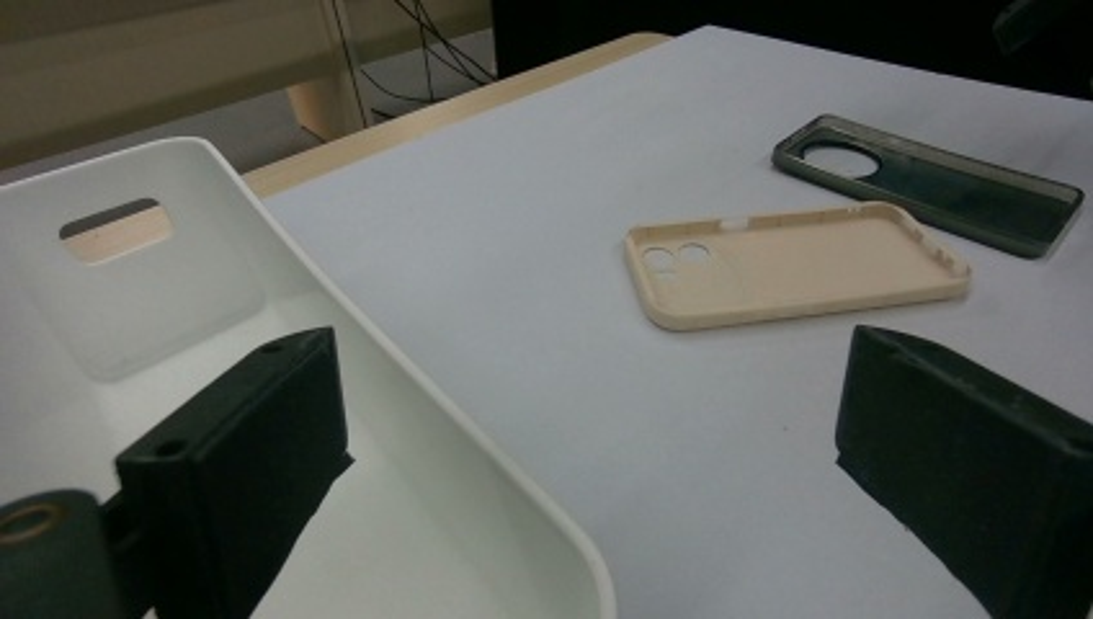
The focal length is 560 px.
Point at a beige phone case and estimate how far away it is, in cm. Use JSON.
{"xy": [810, 264], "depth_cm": 31.2}
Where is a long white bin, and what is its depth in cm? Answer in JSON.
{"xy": [439, 537], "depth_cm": 20.2}
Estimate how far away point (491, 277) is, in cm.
31.7
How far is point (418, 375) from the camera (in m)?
0.138
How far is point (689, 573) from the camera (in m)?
0.189
